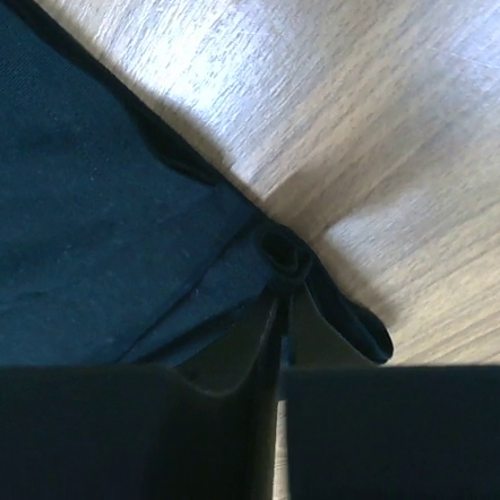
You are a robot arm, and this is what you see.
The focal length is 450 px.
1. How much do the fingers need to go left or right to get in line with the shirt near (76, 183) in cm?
7 centimetres to the left, approximately.
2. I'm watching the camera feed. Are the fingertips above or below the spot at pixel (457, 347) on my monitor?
The fingertips appear above the spot at pixel (457, 347) in the camera image.
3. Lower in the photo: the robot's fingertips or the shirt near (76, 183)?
In the photo, the robot's fingertips appear lower than the shirt near (76, 183).
